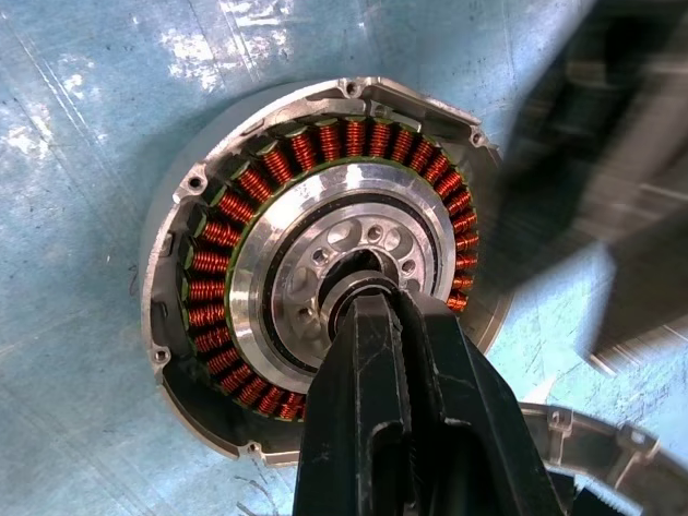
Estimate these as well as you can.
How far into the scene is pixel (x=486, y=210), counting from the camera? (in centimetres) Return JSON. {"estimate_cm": 12.6}
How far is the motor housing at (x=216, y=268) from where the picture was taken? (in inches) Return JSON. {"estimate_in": 3.7}
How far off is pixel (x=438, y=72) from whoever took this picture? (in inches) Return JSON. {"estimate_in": 4.9}
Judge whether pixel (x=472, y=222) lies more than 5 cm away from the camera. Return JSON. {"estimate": true}
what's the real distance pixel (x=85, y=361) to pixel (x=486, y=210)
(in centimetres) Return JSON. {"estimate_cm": 11.4}
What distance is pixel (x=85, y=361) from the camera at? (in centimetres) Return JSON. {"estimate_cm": 10.6}
